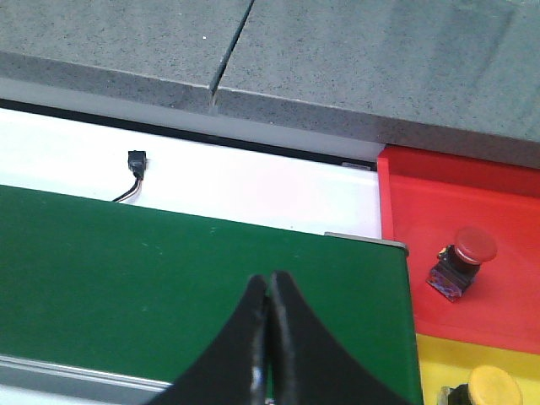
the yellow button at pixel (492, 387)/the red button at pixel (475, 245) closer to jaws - The yellow button
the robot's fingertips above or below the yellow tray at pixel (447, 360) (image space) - Above
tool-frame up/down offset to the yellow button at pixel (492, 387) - 164 millimeters down
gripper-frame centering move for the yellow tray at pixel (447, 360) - 159 millimeters right and 205 millimeters down
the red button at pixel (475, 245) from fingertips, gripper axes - 186 millimeters right, 109 millimeters down and 246 millimeters forward
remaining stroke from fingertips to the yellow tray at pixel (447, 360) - 206 millimeters
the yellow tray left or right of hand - Right
